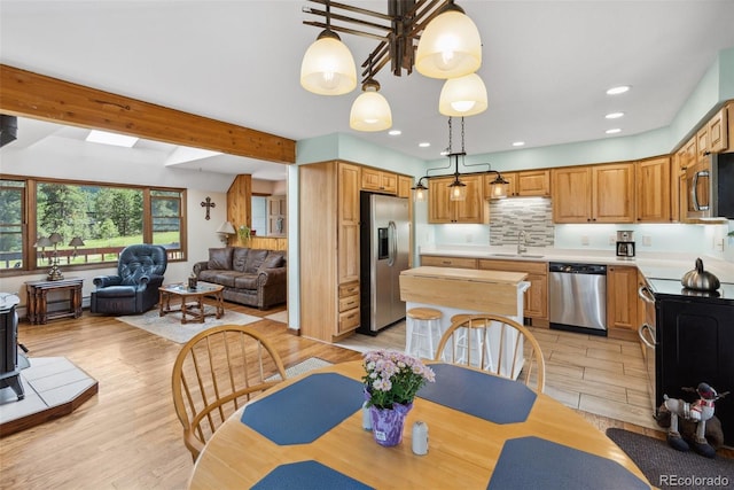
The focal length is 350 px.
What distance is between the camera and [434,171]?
5992mm

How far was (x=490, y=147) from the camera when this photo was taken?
4969 mm

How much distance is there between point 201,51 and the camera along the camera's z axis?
224cm

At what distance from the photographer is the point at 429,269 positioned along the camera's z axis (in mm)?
3779

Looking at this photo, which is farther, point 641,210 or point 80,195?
point 80,195

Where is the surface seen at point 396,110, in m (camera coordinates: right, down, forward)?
(0.28, -1.28, 3.35)

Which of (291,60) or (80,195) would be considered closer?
(291,60)

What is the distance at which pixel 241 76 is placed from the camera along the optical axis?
103 inches

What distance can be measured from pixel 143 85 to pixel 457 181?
9.42 feet

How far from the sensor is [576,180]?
4.75 m

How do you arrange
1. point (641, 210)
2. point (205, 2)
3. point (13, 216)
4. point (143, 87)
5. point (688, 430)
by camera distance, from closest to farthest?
point (205, 2)
point (688, 430)
point (143, 87)
point (641, 210)
point (13, 216)

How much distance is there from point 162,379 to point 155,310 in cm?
309

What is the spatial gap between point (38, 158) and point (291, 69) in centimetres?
544

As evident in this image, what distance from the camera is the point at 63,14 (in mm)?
1869

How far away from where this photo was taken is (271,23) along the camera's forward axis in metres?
1.94

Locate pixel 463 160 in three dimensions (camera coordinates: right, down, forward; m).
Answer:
(1.56, -1.37, 5.65)

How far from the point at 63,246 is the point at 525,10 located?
24.0 feet

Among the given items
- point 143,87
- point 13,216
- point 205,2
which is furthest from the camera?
point 13,216

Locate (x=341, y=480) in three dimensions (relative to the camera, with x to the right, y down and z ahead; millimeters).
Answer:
(-67, 607, 906)

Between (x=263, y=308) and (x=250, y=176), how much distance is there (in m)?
3.53

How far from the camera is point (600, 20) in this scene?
6.34 ft

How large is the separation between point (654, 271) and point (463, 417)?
3.31 m
